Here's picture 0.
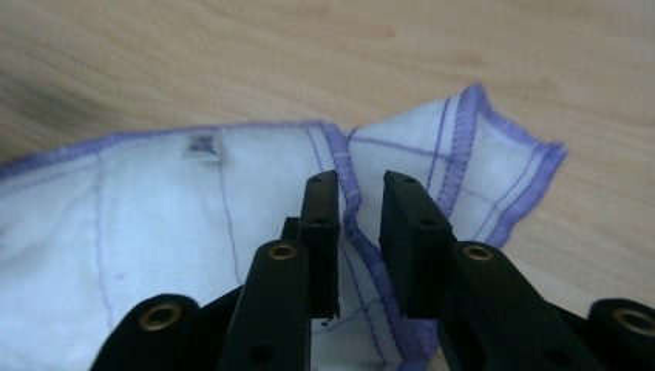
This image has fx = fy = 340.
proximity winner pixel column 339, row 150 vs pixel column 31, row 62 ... pixel column 339, row 150
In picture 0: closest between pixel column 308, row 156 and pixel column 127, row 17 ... pixel column 308, row 156
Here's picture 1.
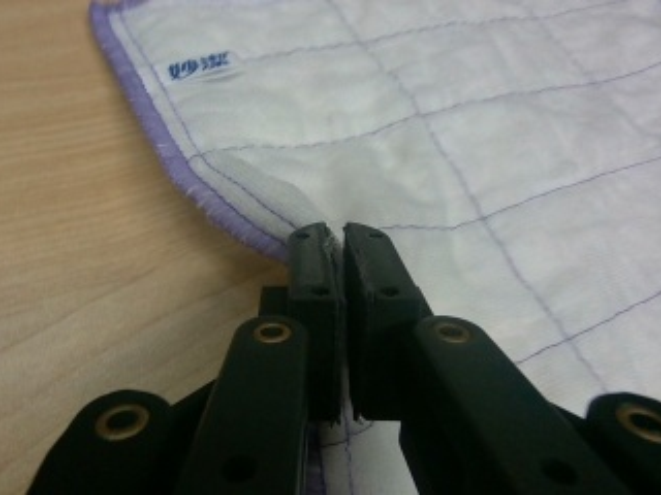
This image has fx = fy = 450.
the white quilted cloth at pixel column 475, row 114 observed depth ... 7 inches
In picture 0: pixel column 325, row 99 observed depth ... 7 inches
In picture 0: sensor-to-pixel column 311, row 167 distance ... 4 inches
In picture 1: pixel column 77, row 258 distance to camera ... 5 inches
